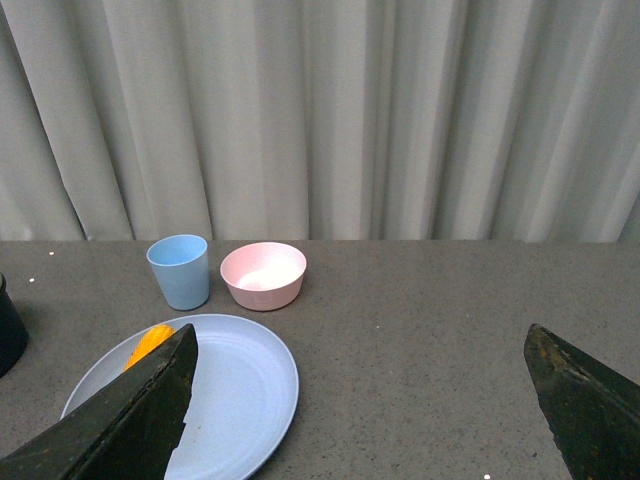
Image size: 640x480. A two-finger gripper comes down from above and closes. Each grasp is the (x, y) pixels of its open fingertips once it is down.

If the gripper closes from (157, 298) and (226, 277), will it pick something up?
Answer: No

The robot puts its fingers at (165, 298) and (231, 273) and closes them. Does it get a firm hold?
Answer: No

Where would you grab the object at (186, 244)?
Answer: [[146, 275], [214, 260]]

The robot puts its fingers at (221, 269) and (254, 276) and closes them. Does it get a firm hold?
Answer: Yes

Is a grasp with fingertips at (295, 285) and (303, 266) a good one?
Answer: No

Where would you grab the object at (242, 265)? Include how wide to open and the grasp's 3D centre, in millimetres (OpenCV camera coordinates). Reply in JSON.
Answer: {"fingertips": [[277, 279], [314, 265]], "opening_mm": 64, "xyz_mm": [-36, 41, 596]}

